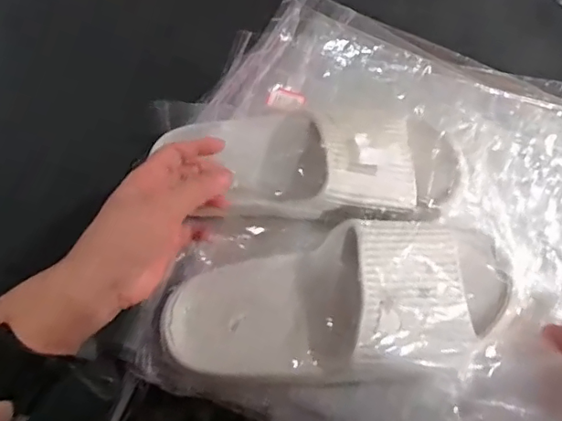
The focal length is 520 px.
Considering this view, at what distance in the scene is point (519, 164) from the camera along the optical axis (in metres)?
0.476

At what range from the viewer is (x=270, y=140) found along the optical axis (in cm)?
48.7

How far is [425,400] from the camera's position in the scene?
422mm

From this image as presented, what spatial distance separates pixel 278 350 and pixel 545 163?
0.300 m

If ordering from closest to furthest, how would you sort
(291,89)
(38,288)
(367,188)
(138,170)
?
(38,288), (138,170), (367,188), (291,89)

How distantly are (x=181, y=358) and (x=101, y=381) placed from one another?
7.4 cm

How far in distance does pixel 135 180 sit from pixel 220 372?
0.159 meters

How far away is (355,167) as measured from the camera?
41.4cm

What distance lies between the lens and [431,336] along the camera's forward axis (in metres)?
0.395

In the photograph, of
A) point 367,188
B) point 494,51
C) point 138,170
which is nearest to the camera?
point 138,170

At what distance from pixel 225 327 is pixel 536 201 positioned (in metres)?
0.297

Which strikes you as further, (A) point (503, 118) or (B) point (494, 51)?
(B) point (494, 51)

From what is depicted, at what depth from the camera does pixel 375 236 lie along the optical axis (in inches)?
15.71

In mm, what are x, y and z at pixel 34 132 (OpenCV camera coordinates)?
(-325, -106, 707)

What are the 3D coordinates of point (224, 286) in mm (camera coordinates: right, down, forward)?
(-45, 60, 435)

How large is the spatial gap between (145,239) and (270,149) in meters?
0.162

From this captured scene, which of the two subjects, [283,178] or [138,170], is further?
[283,178]

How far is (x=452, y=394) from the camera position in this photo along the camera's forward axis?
417 mm

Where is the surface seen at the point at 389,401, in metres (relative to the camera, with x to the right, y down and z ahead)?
(0.088, 0.149, 0.426)

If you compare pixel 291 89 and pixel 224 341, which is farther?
pixel 291 89

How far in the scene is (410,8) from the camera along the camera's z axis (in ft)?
1.994

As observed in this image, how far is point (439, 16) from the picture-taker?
0.604m

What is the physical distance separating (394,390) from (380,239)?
125 mm
